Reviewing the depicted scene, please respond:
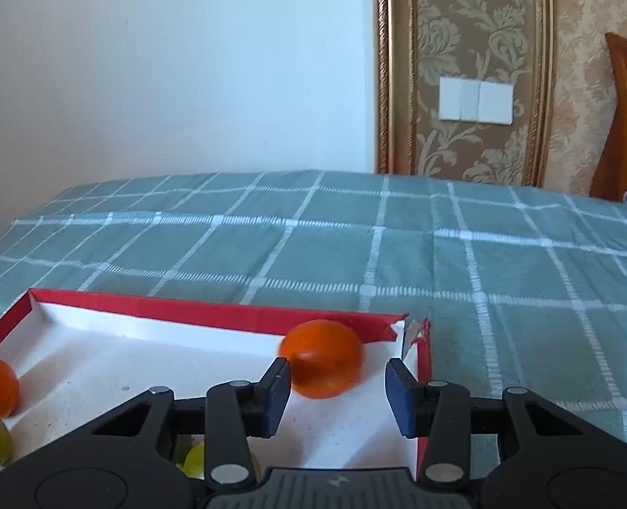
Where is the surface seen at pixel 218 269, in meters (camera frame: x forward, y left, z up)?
(0.323, 0.086, -0.012)

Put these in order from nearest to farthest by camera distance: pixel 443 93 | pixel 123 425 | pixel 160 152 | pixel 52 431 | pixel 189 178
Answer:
pixel 123 425
pixel 52 431
pixel 189 178
pixel 443 93
pixel 160 152

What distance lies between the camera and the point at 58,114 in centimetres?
69.7

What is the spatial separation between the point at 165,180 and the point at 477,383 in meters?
0.553

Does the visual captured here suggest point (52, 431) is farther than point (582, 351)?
No

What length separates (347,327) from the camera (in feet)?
0.614

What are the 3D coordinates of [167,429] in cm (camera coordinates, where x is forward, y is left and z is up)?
(7.2, 3.4, -3.9)

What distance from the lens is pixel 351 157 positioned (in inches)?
31.20

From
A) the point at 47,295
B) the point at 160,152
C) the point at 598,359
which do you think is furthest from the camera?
the point at 160,152

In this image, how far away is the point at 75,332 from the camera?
0.247 meters

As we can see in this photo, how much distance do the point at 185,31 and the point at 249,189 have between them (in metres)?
0.460

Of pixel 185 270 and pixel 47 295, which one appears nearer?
pixel 47 295

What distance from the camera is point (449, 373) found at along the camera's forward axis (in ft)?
0.657

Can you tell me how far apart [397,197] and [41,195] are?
928 millimetres

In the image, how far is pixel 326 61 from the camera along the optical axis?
0.692 meters

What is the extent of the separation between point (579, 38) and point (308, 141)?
0.740m

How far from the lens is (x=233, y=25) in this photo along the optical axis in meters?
0.642

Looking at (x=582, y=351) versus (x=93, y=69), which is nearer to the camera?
(x=582, y=351)

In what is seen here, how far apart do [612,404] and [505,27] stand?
0.735m

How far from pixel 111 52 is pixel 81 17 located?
0.470ft

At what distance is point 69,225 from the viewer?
0.458 metres

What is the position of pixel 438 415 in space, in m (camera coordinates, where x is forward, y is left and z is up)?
(0.074, -0.028, -0.036)

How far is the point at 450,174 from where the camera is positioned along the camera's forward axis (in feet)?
2.405
